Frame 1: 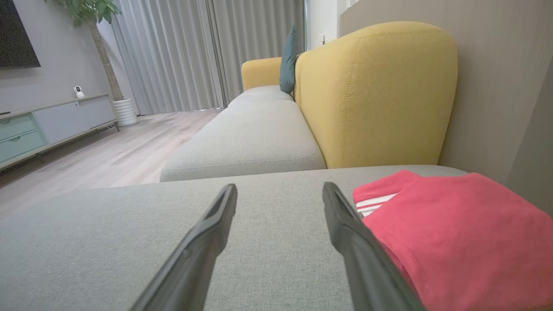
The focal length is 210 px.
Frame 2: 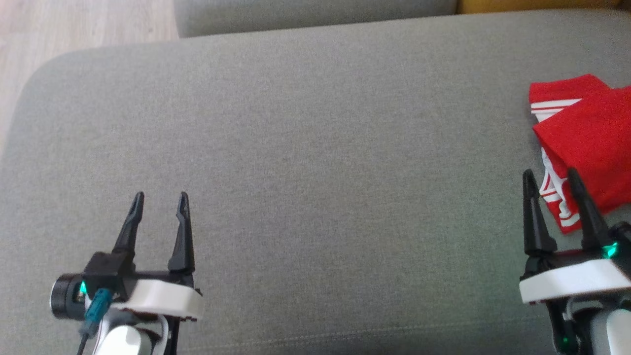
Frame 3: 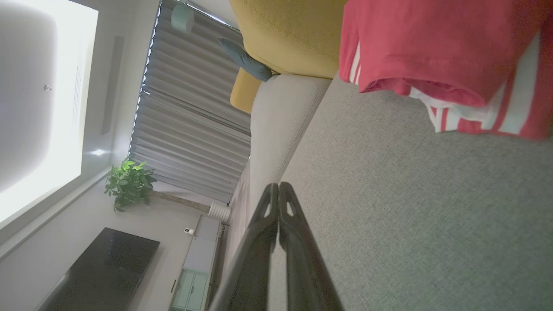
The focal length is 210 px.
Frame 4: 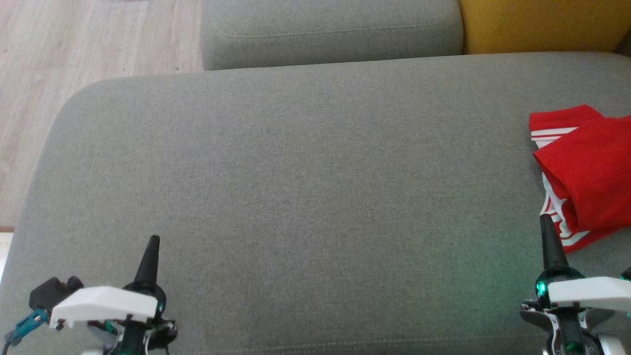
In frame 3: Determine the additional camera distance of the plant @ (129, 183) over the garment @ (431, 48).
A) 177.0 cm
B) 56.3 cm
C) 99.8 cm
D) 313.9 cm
D) 313.9 cm
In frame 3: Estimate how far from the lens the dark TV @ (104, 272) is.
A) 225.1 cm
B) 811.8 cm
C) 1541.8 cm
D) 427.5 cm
A) 225.1 cm
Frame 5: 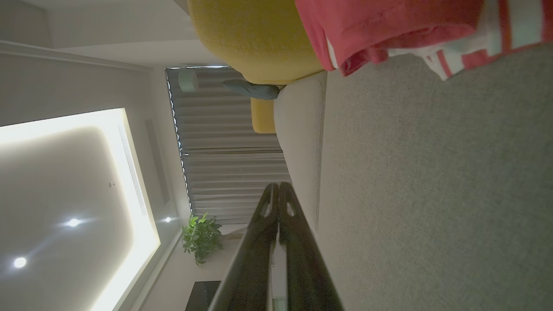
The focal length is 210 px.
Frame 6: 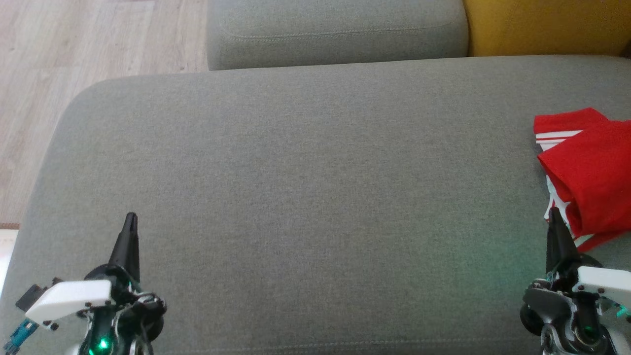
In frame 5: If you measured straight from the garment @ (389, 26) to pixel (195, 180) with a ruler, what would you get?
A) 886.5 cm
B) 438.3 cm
B) 438.3 cm
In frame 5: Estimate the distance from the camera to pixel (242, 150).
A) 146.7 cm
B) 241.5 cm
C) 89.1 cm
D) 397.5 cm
D) 397.5 cm
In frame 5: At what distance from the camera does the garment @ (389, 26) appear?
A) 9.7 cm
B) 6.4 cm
A) 9.7 cm
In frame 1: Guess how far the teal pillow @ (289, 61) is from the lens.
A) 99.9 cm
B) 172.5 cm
B) 172.5 cm
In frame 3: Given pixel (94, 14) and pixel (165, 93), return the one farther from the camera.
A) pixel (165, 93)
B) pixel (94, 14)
A) pixel (165, 93)
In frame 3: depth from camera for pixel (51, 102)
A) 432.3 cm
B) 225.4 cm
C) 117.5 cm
B) 225.4 cm
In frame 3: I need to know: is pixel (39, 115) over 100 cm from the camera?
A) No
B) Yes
B) Yes
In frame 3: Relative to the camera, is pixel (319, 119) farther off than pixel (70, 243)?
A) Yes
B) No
B) No
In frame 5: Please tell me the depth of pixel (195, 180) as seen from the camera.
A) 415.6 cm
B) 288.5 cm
A) 415.6 cm
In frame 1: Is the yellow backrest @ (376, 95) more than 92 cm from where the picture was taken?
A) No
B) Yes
A) No
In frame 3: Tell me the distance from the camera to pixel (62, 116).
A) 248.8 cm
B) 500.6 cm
A) 248.8 cm
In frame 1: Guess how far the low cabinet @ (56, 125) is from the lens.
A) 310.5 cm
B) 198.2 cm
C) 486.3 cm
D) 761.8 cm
B) 198.2 cm
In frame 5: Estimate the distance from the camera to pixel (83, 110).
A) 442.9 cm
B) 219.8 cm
B) 219.8 cm
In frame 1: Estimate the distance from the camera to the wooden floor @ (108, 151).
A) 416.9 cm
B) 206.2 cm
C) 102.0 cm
B) 206.2 cm
